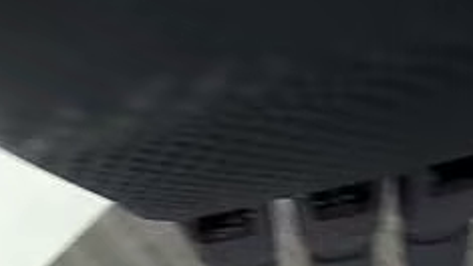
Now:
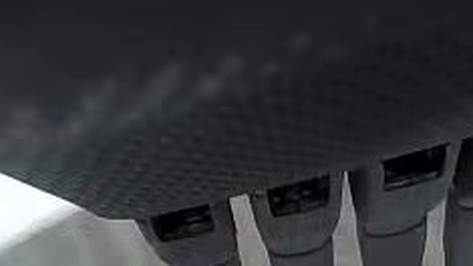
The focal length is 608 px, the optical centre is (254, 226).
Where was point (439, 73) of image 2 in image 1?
on the gripper
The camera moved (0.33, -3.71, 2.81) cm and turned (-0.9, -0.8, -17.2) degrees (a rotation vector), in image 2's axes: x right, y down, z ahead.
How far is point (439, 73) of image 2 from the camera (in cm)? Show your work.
Same point in image 1: it moves with the camera, so can't triangulate
Depth by eye ≈ 6.6 cm
